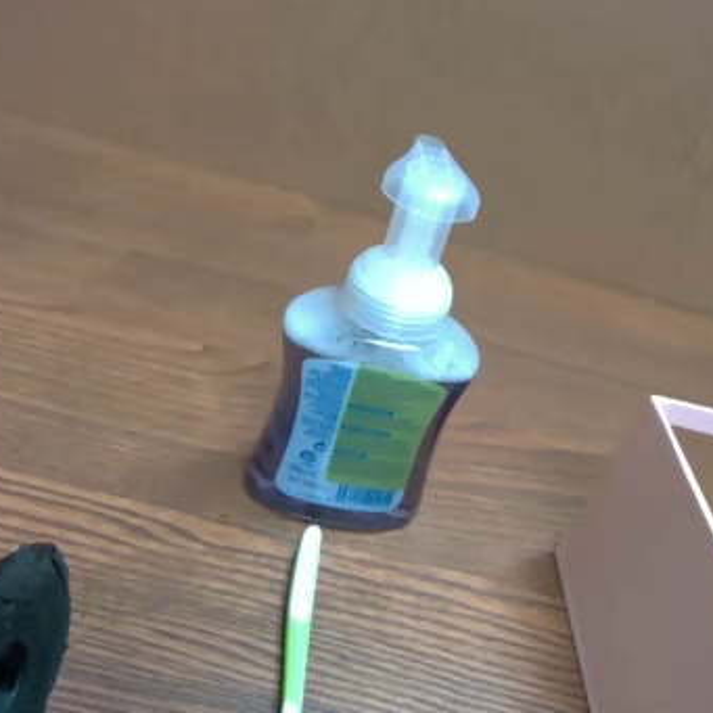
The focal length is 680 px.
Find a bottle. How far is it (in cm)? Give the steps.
Position in the image: (377, 348)
Edges: (297, 299), (472, 373)
Span in the image = sqrt((472 - 297)**2 + (373 - 299)**2) = 190 px
Real span ~ 7.5 cm
Distance from the camera = focal length * real span / span in the image = 680 * 7.5 / 190 = 26.8 cm
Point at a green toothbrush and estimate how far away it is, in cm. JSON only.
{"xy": [308, 553], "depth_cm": 28.4}
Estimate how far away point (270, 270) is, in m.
0.48
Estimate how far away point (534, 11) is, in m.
0.51
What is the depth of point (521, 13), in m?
0.51
